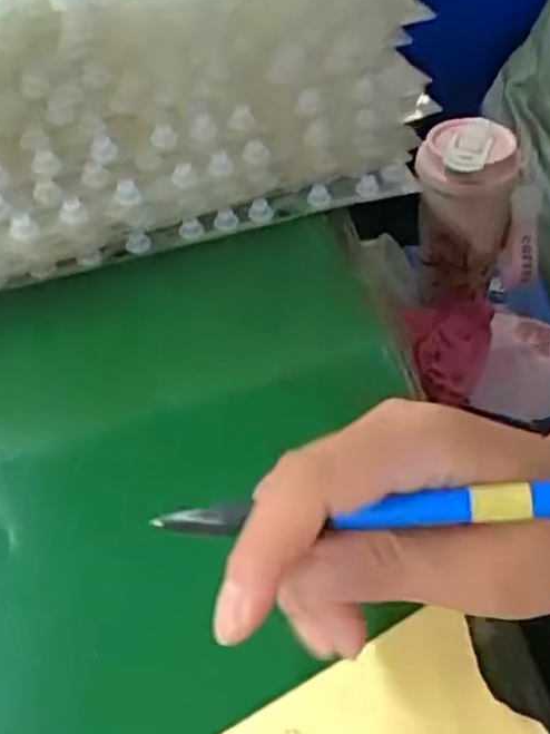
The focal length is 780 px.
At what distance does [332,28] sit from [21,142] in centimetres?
15.2

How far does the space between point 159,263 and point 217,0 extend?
0.138 metres

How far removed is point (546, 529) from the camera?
19.7 cm

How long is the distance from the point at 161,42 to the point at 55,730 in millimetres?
282

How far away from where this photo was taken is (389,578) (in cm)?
20.1

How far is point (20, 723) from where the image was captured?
0.276 metres

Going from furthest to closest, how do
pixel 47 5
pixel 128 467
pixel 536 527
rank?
pixel 128 467, pixel 47 5, pixel 536 527

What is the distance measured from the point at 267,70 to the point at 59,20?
97 millimetres

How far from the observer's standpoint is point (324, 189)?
43.2cm

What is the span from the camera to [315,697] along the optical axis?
0.806ft

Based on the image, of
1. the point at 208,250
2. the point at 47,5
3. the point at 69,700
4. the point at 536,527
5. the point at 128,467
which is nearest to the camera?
the point at 536,527

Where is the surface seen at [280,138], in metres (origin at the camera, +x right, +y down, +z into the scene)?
(0.003, -0.117, 0.400)

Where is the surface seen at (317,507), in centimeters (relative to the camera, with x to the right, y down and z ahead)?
(1.1, 3.4, 18.8)

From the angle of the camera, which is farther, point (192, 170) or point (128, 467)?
point (128, 467)

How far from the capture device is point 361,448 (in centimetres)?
19.9

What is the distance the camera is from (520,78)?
1.040 m

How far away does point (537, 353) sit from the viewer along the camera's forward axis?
73.0 centimetres

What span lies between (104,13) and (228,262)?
0.151 m

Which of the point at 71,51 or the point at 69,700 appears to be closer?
the point at 69,700

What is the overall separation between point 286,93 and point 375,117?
0.167 feet

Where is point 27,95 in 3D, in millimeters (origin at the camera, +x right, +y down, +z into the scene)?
(-107, -118, 343)

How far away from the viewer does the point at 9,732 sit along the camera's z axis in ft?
0.894

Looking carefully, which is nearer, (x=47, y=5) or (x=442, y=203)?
(x=47, y=5)
